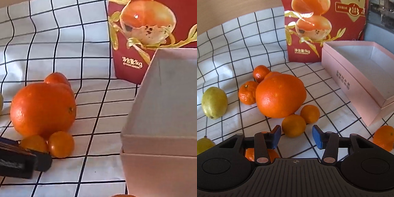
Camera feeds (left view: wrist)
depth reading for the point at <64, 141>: 0.271 m.
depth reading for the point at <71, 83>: 0.436 m.
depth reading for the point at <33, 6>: 0.458 m.
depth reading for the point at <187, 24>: 0.315 m.
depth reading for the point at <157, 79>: 0.318 m.
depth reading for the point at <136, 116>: 0.213 m.
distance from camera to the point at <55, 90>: 0.295 m.
